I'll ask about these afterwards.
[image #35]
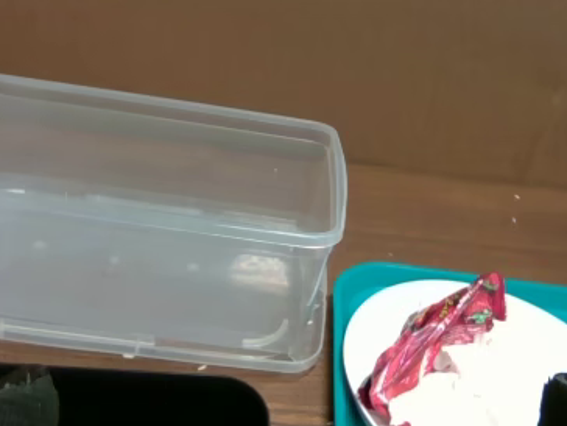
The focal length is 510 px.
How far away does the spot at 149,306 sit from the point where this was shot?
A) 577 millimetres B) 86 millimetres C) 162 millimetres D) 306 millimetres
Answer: D
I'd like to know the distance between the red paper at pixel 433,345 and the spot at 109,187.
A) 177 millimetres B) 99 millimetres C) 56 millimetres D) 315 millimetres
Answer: D
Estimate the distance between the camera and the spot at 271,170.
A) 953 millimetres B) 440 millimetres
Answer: B
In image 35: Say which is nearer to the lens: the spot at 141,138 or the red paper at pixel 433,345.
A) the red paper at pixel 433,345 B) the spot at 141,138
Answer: A
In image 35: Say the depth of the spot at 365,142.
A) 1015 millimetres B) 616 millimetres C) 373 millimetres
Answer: B
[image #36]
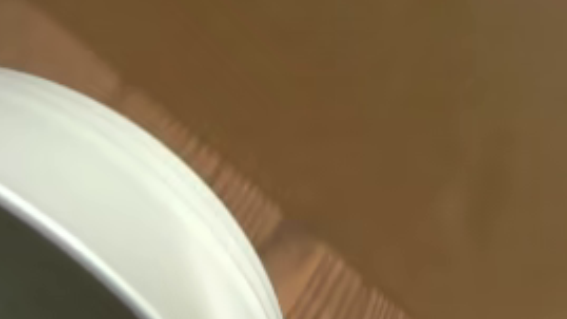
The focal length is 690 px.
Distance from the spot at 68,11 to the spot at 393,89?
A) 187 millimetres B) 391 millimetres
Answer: A
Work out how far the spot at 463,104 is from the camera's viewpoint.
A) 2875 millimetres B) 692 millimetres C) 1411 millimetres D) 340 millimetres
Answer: D
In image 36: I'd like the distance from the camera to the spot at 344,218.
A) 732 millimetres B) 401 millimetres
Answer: B
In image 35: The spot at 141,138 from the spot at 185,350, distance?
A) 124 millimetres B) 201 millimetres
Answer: B
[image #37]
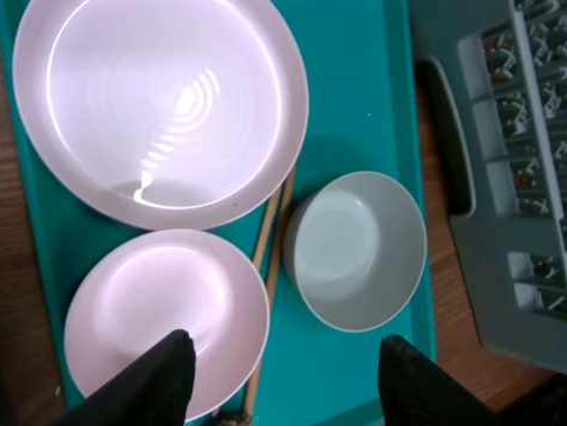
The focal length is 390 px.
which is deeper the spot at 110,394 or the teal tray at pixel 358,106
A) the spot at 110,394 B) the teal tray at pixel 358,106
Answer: B
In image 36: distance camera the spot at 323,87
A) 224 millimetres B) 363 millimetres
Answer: B
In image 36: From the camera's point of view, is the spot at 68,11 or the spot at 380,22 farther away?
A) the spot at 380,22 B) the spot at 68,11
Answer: B
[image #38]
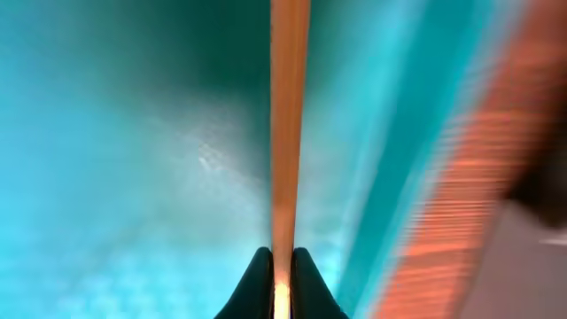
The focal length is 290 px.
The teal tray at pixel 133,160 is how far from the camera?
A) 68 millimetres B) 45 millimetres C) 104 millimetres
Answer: C
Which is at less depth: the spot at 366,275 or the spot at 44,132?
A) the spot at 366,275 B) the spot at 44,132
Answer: B
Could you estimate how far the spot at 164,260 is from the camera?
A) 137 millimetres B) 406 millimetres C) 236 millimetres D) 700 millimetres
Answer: A
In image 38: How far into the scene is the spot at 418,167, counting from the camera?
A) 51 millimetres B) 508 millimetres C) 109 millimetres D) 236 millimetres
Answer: C
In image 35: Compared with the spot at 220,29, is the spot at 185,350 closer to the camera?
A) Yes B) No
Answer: A
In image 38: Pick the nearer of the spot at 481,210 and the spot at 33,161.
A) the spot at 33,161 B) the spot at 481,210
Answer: A
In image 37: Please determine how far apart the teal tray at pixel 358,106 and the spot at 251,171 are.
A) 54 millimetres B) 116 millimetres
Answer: B
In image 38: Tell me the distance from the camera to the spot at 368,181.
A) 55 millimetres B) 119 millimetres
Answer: B
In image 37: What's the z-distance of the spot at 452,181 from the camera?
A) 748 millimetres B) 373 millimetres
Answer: B
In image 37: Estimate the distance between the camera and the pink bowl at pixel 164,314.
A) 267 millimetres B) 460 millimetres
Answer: A
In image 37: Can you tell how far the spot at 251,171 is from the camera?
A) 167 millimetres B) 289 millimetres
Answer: B
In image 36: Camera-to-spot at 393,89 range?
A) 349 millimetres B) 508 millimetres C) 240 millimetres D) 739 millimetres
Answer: A
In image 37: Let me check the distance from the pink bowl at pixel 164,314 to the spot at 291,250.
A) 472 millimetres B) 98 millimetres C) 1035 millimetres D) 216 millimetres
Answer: B
